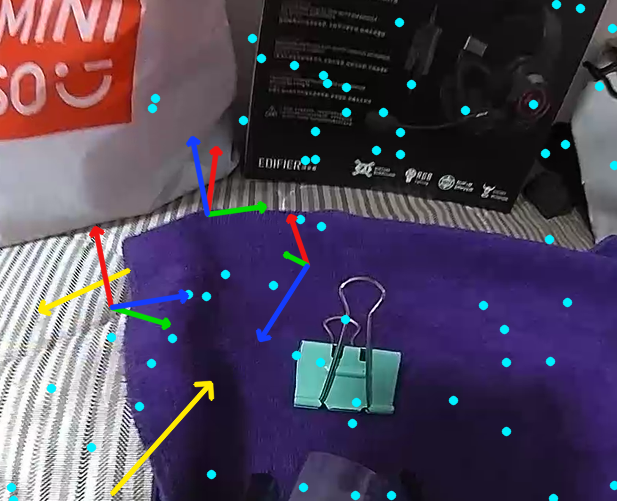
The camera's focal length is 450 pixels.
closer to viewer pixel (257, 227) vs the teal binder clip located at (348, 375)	the teal binder clip located at (348, 375)
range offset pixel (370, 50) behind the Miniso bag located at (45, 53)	98 mm
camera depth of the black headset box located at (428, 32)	251 mm
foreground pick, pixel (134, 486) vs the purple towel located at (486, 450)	pixel (134, 486)
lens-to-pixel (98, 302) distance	215 mm
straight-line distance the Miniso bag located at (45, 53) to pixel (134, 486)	186 mm
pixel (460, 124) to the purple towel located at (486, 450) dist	216 mm
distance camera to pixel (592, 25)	236 mm
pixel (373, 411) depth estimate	173 mm
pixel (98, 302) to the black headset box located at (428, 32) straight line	243 mm
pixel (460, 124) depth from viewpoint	293 mm
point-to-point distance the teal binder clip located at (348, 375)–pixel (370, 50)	196 mm
